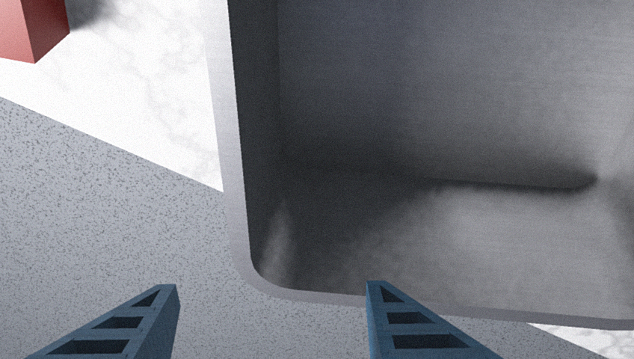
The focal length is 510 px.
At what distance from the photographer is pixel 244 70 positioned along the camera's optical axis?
13.6 centimetres

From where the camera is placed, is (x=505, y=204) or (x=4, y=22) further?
(x=505, y=204)

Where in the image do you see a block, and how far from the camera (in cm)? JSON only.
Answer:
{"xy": [31, 28], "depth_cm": 17.4}

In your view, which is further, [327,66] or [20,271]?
[20,271]

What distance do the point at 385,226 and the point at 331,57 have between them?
0.226ft

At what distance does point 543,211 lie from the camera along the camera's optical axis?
0.688ft

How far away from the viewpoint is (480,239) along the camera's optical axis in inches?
7.74

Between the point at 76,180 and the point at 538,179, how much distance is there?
123.0 cm

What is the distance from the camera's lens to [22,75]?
0.215m

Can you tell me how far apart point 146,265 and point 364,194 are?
1333 mm

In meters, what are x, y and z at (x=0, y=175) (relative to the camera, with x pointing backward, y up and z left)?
(-1.256, 0.010, 0.784)

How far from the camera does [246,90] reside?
141 mm

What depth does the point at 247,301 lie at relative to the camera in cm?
148.6

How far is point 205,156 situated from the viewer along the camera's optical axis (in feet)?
0.766

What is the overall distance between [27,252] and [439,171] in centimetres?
151.5

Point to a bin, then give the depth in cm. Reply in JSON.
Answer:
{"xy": [431, 152], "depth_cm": 21.6}

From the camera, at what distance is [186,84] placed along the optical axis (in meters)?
0.210

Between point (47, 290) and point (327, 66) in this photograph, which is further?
point (47, 290)

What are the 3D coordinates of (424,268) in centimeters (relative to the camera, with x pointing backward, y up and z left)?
(-18.5, -3.2, -3.9)
